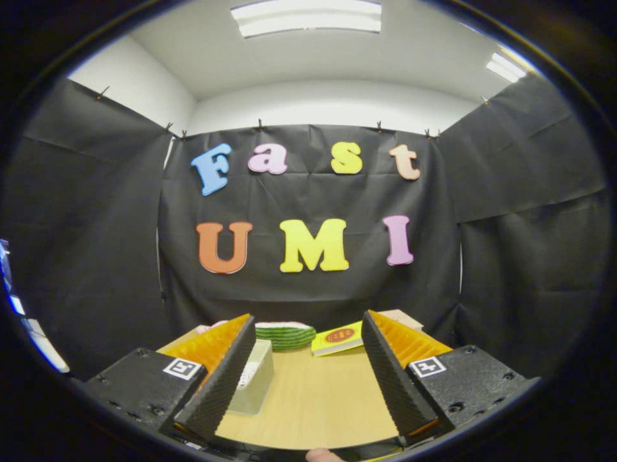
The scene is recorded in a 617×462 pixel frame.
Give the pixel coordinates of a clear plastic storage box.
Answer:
(252, 384)

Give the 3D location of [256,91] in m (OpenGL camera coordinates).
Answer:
(-0.444, 1.391, -1.342)

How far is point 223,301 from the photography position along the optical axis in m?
0.962

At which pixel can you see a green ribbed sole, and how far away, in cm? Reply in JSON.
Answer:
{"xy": [285, 335], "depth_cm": 69.7}

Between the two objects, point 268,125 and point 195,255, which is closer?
point 195,255

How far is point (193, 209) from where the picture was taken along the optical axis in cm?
105.3

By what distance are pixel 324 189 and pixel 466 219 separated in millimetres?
913

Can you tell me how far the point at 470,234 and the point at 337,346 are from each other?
3.420 feet

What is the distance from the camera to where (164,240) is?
3.183 feet

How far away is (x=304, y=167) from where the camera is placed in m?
1.116

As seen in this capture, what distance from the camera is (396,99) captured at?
4.309 ft

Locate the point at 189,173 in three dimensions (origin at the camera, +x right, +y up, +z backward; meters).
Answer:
(-0.753, 0.421, -1.106)

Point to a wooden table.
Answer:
(313,398)

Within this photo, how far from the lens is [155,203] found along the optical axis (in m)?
0.970

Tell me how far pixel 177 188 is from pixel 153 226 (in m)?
0.296

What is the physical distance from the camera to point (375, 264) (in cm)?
102.7

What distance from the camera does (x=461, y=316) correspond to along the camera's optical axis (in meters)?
0.921

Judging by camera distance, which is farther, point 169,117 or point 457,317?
point 169,117

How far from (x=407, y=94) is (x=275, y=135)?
54.65 inches
